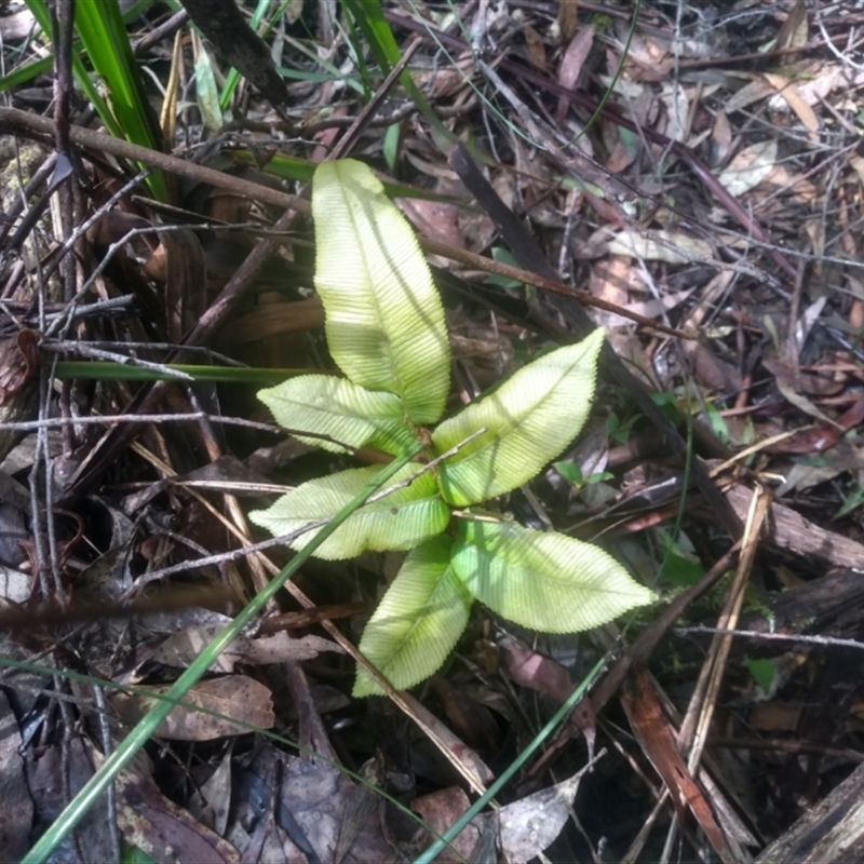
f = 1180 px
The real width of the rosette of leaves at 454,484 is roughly 0.19 metres.
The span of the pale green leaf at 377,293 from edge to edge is 0.04 metres.
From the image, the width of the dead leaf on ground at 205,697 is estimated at 0.02 metres.
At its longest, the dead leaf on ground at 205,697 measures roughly 0.06 metres.
